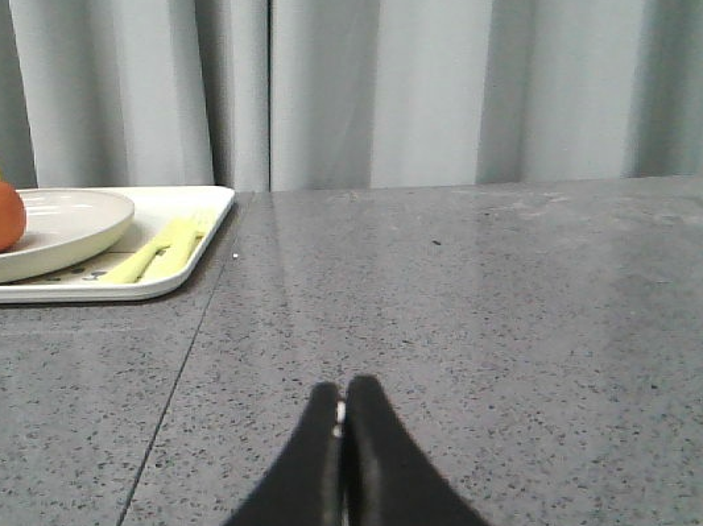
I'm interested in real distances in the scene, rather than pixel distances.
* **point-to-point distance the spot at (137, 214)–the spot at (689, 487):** 51.4 centimeters
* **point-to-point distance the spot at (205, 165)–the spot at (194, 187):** 5.2 centimeters
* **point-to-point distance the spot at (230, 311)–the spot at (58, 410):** 12.8 centimeters
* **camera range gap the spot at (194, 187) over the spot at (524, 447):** 38.4 centimeters
